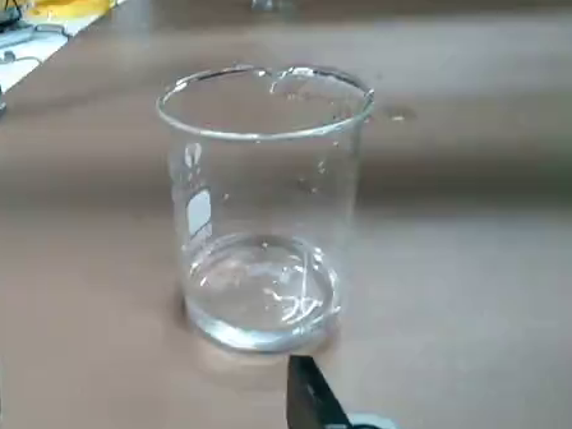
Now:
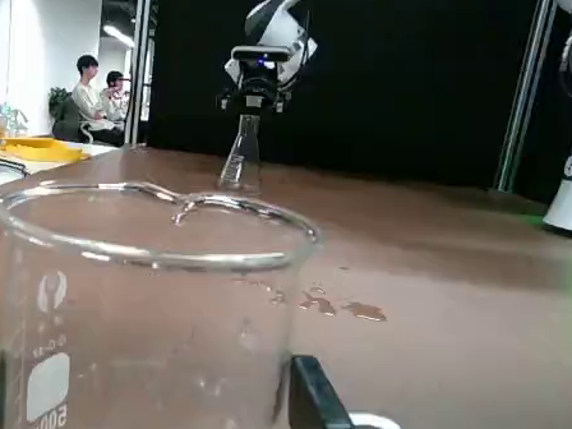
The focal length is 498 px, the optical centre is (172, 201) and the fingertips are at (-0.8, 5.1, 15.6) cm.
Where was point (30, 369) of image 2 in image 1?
[187, 204]
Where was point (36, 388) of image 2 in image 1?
[192, 215]
